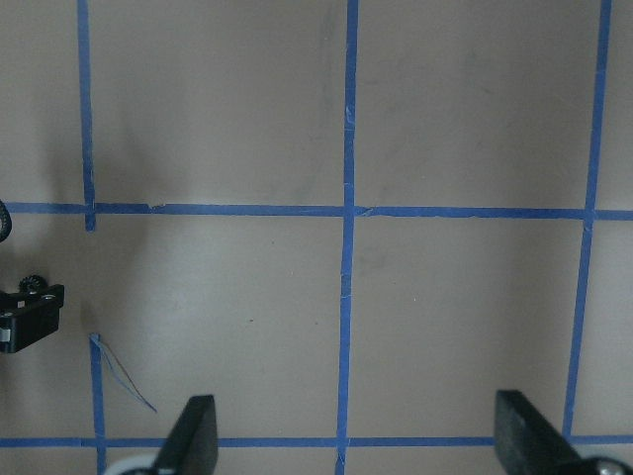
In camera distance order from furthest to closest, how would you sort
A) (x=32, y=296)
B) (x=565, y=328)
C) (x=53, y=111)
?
(x=565, y=328) > (x=53, y=111) > (x=32, y=296)

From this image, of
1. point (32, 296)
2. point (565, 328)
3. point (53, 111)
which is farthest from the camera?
point (565, 328)

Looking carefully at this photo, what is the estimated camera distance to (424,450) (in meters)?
0.483

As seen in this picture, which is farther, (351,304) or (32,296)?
(351,304)

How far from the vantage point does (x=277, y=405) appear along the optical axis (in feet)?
1.544

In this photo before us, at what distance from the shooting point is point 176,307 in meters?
0.453

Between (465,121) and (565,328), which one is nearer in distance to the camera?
(465,121)

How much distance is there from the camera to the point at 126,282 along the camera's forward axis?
1.469 ft

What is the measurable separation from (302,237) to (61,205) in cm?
23.0

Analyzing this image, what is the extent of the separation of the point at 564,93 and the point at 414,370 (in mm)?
307

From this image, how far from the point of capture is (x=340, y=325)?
1.513 feet

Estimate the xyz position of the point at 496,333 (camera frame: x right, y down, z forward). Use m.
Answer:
(0.181, 0.098, 0.468)

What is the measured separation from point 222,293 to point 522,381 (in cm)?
32.2

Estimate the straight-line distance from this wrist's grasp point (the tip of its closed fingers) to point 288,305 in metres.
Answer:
0.300

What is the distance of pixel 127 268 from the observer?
1.463 feet

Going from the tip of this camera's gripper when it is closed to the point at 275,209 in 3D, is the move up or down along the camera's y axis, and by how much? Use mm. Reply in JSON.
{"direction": "up", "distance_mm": 85}

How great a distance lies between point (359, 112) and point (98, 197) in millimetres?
260

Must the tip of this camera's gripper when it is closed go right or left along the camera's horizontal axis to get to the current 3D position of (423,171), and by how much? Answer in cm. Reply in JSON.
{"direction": "right", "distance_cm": 9.0}

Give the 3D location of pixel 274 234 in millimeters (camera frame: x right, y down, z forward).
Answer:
(-43, -3, 446)

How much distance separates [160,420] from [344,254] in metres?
0.252

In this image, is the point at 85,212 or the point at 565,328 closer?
the point at 85,212

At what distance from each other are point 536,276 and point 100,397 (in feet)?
1.493

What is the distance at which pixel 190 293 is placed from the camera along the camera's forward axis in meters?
0.451

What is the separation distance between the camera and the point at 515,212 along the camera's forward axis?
0.452m

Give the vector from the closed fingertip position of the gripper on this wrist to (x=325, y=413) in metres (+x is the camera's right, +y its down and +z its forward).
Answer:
(-0.004, 0.123, 0.313)

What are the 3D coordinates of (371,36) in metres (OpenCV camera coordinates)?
(0.049, -0.186, 0.424)

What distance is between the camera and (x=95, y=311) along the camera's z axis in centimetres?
45.1
